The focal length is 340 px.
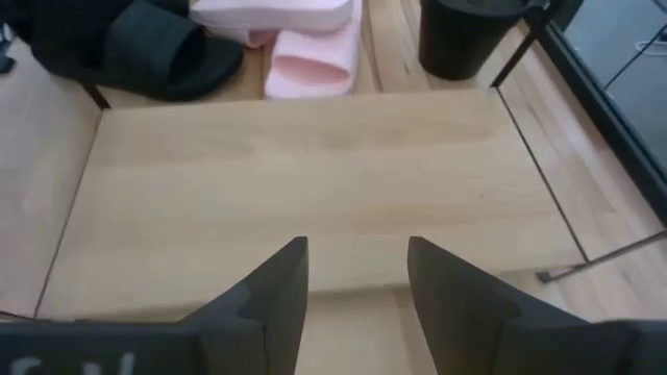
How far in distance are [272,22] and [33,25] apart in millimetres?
238

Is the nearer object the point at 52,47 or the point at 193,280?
the point at 193,280

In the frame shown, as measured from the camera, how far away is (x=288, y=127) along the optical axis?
32.2 cm

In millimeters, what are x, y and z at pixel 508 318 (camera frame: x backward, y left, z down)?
(-59, -31, 22)

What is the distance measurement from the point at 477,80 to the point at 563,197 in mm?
180

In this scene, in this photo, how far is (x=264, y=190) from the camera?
0.284m

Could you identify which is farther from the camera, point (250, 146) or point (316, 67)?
point (316, 67)

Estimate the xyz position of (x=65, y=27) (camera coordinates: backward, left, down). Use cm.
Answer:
(-35.4, 28.0, -17.2)

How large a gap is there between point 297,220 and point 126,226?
0.438 feet

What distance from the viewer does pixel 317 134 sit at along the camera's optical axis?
0.318 m

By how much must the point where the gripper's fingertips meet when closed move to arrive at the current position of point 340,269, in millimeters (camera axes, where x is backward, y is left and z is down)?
(-141, 4, 39)

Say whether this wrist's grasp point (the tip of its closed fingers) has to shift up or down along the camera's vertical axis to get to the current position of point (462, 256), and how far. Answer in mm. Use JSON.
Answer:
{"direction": "down", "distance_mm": 32}

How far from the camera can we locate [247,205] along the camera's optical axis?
0.906 ft

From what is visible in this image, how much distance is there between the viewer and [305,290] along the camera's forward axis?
0.096 meters

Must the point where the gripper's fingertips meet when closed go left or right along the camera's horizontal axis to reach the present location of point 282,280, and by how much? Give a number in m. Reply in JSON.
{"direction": "left", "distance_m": 0.021}

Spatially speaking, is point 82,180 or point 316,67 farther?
point 316,67

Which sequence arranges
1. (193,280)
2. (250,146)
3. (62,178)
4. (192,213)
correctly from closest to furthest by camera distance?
(193,280) → (192,213) → (250,146) → (62,178)

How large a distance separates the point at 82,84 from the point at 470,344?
0.503m

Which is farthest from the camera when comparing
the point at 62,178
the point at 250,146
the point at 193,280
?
the point at 62,178

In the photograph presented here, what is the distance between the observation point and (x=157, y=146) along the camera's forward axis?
306 millimetres

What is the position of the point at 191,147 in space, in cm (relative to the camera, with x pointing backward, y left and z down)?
(-30.7, 12.7, -3.9)

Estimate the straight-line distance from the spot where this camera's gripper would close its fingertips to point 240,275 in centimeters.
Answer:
16.2

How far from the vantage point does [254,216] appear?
27.2 cm

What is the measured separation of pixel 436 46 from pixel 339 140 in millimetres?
185

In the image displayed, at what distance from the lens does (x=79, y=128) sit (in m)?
0.377

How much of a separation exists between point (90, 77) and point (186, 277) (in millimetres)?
312

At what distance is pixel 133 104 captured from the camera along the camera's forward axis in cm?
39.5
